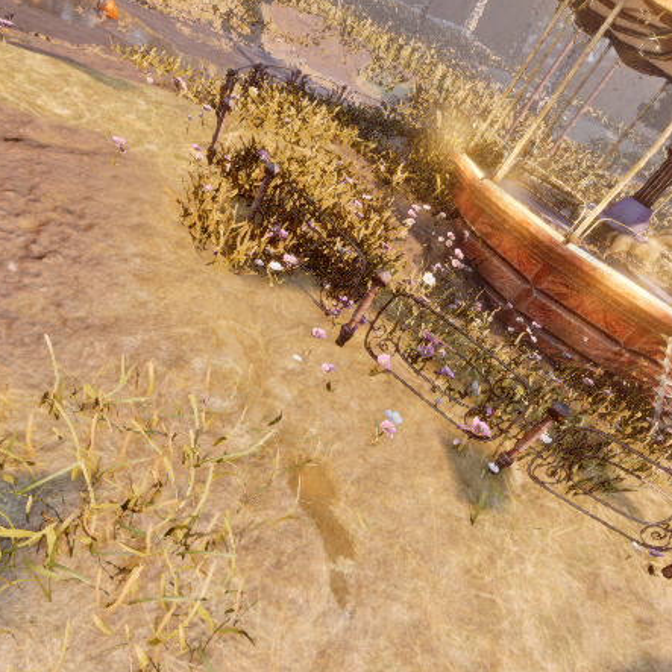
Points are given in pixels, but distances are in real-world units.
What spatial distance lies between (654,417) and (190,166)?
790 cm

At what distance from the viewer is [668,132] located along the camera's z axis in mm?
7348

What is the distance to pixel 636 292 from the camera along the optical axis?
798cm

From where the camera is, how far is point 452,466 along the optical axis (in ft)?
15.1

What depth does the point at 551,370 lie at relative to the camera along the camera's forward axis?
28.0ft

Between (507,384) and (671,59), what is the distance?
948cm

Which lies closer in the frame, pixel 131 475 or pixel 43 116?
pixel 131 475

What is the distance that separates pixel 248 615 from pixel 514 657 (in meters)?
1.98

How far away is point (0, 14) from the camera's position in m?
9.30

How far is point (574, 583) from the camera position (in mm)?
4228

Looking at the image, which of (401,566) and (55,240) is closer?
(401,566)

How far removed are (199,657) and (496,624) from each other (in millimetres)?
2220

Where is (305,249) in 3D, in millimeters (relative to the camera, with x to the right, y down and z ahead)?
(-390, -1055, 5984)

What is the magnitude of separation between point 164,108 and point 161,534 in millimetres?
7251

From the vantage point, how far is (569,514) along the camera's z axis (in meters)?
4.89

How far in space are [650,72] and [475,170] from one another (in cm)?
695

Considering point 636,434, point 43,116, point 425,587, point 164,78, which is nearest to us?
point 425,587

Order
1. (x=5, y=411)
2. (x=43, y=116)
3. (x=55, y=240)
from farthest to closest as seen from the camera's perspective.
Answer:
(x=43, y=116), (x=55, y=240), (x=5, y=411)

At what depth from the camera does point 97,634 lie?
88.4 inches

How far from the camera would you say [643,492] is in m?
6.27

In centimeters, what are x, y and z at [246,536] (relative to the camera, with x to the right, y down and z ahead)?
(-58, 128, 303)

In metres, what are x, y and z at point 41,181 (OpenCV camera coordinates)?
(-3.00, -1.57, 4.81)

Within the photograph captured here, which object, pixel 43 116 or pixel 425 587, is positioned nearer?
pixel 425 587
